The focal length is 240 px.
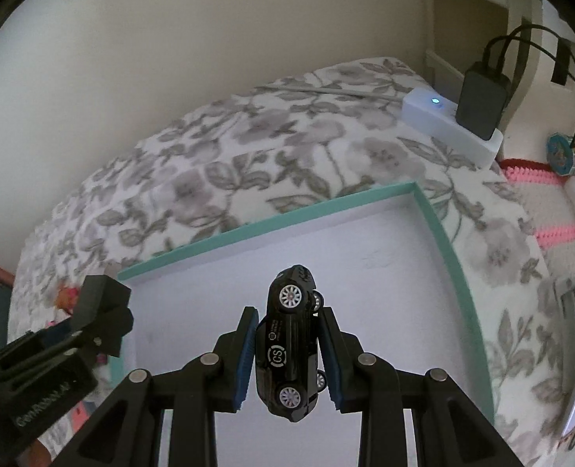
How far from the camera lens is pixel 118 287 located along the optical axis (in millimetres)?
128

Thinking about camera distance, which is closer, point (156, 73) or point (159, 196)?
point (159, 196)

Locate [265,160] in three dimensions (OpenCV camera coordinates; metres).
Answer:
(-0.022, -0.074, 0.236)

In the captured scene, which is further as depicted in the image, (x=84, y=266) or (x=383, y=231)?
(x=84, y=266)

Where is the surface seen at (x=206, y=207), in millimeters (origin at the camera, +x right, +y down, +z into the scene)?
(-84, -27, 240)

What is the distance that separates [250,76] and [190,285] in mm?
359

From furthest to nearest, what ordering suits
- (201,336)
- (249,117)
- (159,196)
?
(249,117), (159,196), (201,336)

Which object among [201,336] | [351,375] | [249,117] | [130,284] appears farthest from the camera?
[249,117]

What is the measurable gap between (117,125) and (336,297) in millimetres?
509

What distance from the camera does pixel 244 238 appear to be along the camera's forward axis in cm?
18.6

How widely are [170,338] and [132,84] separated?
43.0 cm

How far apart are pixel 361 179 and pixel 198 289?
0.174 metres

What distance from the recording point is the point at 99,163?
16.56 inches

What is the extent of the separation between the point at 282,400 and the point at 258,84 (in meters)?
0.404

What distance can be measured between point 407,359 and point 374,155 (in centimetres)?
17.9

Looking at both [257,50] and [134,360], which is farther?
[257,50]

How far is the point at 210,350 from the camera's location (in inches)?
6.62

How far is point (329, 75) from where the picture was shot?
1.010 feet

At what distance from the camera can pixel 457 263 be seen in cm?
12.6

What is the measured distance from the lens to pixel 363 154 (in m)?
0.218

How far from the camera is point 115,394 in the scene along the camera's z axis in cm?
4.7

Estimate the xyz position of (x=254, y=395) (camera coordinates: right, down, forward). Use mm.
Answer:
(-24, 116, 144)

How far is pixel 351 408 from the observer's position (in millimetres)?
59
